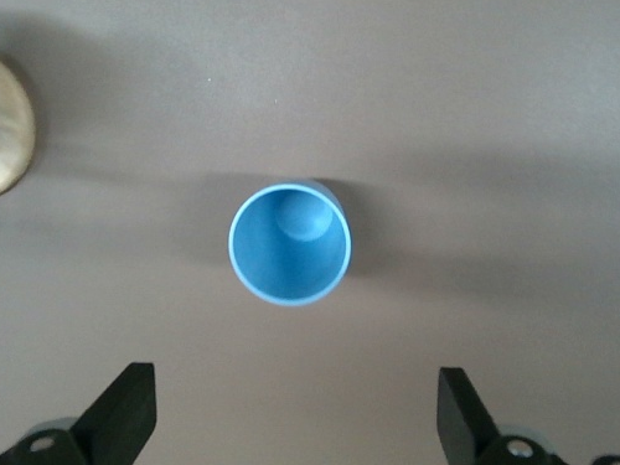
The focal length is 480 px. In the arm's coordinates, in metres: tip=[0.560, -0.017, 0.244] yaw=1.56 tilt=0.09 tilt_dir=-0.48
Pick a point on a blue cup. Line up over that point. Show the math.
Blue cup: at (289, 231)
Going straight down, the gripper lands at: (326, 242)
Gap right in the picture ≈ -0.033 m
Gap up in the picture ≈ 0.005 m
Picture right, in the arm's axes = (cos(yaw), sin(yaw)) = (cos(1.56), sin(1.56)) = (0.011, 1.000)
Picture up, in the arm's axes = (-sin(yaw), cos(yaw)) = (-1.000, 0.011)
Move = gap right × picture right + gap up × picture up = -0.033 × (0.011, 1.000) + 0.005 × (-1.000, 0.011) = (-0.005, -0.033) m
New position = tip + move = (0.560, -0.017) + (-0.005, -0.033) = (0.555, -0.050) m
Length of the move = √((-0.005)² + (-0.033)²) = 0.033 m
Already lined up (within 0.02 m)? 0.033 ≥ 0.02, so no
